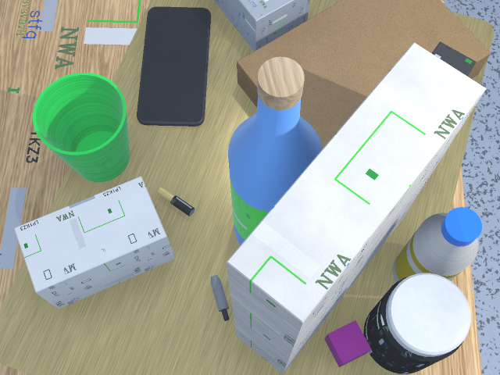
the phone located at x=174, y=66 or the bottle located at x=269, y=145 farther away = phone
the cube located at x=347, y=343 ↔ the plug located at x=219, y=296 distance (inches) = 5.3
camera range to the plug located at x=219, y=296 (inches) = 26.1
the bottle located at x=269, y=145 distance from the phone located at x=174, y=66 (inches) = 12.8
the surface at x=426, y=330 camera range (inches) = 21.3
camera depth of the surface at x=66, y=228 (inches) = 24.5
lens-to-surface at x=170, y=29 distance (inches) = 30.9
